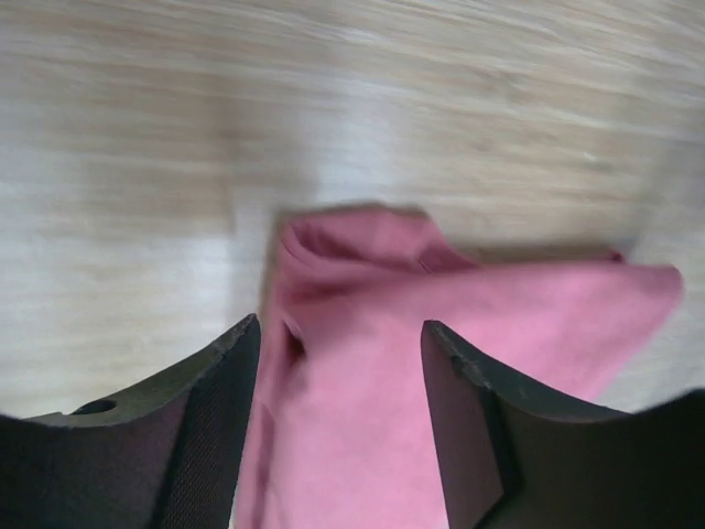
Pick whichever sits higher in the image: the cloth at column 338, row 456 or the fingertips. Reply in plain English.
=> The fingertips are higher in the image.
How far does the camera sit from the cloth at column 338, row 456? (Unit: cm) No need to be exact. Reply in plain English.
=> I'd say 25 cm.
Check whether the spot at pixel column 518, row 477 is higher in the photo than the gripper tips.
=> No.
